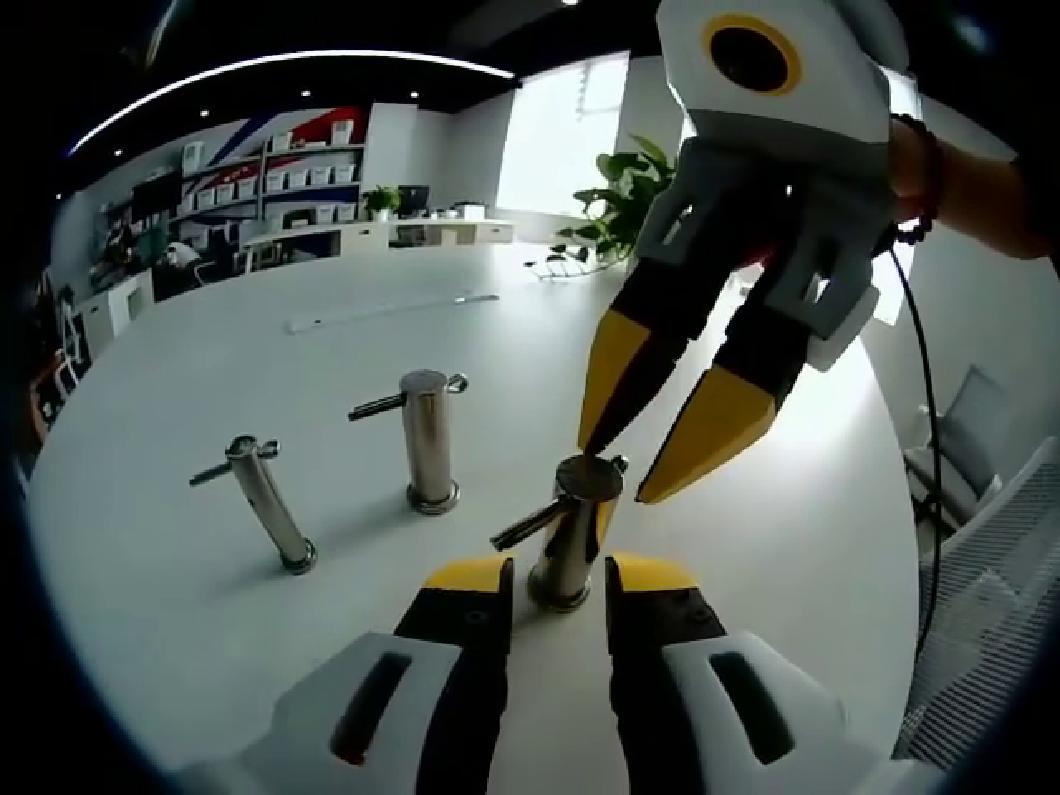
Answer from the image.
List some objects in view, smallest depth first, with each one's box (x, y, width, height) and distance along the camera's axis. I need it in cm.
1. metal cylinder pin: [490, 455, 138, 158]; 9.8 cm
2. metal cylinder pin: [348, 369, 121, 146]; 12.4 cm
3. green potted plant: [547, 136, 129, 131]; 67.6 cm
4. white desk: [243, 219, 272, 36]; 222.0 cm
5. green potted plant: [364, 186, 37, 36]; 254.2 cm
6. computer monitor: [398, 186, 31, 31]; 304.7 cm

